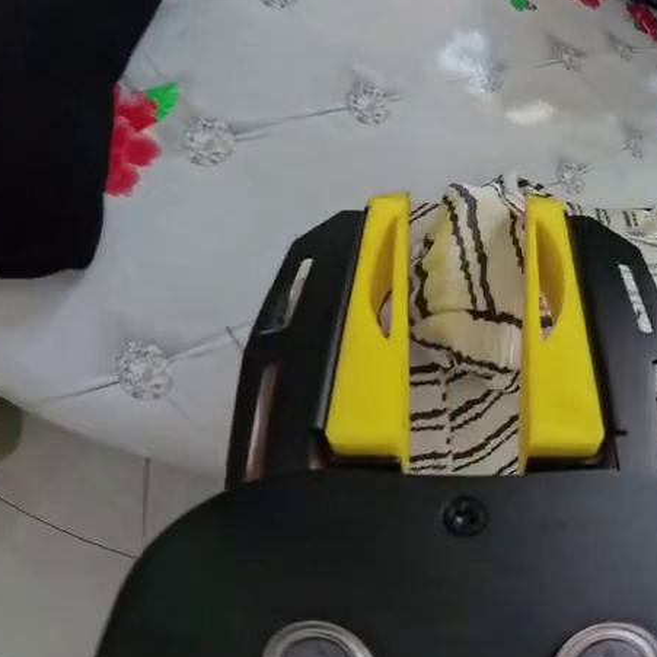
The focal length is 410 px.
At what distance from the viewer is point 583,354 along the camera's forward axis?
0.226 feet

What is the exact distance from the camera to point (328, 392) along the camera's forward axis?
79mm

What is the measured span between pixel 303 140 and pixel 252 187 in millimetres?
47

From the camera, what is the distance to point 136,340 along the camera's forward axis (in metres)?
0.241

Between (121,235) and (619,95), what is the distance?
1.570 feet

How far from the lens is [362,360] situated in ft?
0.267

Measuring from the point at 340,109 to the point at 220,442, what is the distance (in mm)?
228

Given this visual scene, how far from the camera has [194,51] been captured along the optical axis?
24.4cm

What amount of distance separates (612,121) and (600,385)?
39.6 cm

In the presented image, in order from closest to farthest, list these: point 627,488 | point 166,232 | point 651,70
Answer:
point 627,488, point 166,232, point 651,70

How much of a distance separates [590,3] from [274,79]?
40.4 cm

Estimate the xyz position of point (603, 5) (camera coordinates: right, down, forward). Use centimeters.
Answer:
(31.9, -39.0, 31.0)

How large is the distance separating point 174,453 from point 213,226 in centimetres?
13.7

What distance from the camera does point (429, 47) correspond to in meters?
0.271

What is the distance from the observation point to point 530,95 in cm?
28.7

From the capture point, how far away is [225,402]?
24.9 centimetres

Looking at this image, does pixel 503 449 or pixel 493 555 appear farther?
pixel 503 449

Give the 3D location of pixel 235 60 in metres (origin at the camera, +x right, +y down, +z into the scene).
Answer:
(-0.077, -0.175, 0.248)

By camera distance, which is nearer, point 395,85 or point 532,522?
point 532,522

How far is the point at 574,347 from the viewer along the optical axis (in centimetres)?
7.0

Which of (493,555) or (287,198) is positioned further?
(287,198)

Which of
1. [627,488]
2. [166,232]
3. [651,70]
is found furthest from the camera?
[651,70]

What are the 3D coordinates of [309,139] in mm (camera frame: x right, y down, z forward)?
(-18, -123, 259)
